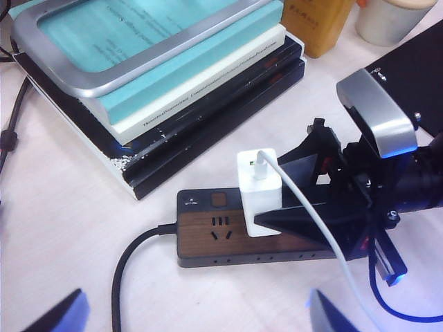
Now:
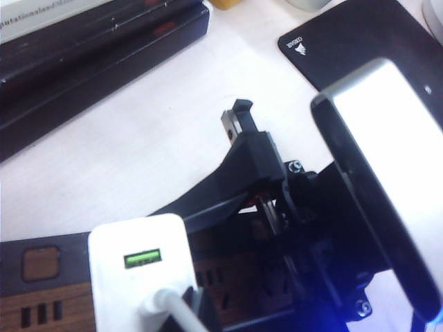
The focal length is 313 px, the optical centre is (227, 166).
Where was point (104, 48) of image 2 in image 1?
[242, 95]
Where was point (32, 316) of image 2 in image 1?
[216, 221]
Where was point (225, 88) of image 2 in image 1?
[317, 111]
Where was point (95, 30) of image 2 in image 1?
[238, 86]
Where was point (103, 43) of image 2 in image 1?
[242, 92]
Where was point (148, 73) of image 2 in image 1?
[266, 106]
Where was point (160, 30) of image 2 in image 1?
[272, 80]
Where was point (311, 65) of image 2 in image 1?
[388, 87]
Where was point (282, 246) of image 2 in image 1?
[343, 190]
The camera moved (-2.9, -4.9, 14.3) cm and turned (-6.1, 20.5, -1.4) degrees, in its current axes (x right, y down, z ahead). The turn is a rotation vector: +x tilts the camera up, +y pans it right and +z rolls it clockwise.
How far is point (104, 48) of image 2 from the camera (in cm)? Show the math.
Same point in image 1: (242, 95)
Lens distortion: small
Without the rotation = (242, 95) rotated by (6.1, -20.5, 1.4) degrees = (128, 53)
Parallax in x = 128 - 104 = 24 px
Pixels from centre = 128 - 227 = -99 px
Depth = (focal length * move right - pixels from centre * move ahead) / parallax = (313 * (-2.9) - (-99) * 14.3) / 24 = (-907.7 - (-1415.7)) / 24 = 508 / 24 = 21.2 cm
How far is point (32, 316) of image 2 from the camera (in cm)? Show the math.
Same point in image 1: (216, 221)
Lens distortion: small
Without the rotation = (216, 221) rotated by (6.1, -20.5, 1.4) degrees = (97, 188)
Parallax in y = 188 - 316 = -128 px
Pixels from centre = 188 - 166 = 22 px
Depth = (focal length * move down - pixels from centre * move ahead) / parallax = (313 * (-4.9) - 22 * 14.3) / (-128) = (-1533.7 - 314.6) / (-128) = -1848.3 / (-128) = 14.4 cm
